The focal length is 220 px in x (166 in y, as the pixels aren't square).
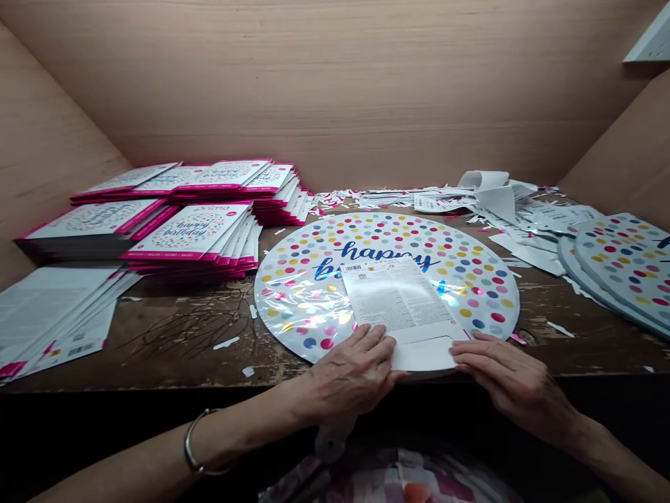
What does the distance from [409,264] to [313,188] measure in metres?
0.429

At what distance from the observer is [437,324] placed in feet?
0.957

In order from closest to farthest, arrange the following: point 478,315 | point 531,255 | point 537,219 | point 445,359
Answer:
point 445,359, point 478,315, point 531,255, point 537,219

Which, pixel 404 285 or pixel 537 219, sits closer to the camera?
pixel 404 285

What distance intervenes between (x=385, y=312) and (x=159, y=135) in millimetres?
758

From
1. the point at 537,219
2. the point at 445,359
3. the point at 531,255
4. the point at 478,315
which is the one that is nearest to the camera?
the point at 445,359

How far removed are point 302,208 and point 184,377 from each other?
0.459 metres

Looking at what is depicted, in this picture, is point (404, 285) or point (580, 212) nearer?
point (404, 285)

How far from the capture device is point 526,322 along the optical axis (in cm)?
28.9

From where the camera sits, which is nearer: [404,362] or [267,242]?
[404,362]

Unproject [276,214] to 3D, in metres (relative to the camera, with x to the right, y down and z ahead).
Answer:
(-0.129, -0.110, 0.503)

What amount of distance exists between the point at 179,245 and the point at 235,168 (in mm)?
273

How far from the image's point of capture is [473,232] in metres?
0.460

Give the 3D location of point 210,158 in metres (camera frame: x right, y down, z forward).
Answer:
(-0.328, -0.328, 0.616)

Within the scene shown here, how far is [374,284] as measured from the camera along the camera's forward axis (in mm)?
349

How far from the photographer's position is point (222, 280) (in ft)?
1.308

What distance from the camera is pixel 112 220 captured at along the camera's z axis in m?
0.406

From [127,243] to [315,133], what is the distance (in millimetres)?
478

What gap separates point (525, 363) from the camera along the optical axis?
20.1 centimetres

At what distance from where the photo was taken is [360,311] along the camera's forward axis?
0.313 meters

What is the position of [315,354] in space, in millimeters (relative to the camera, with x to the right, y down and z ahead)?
(-23, 169, 276)

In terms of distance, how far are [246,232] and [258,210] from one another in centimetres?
8.5

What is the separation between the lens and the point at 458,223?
49.2cm
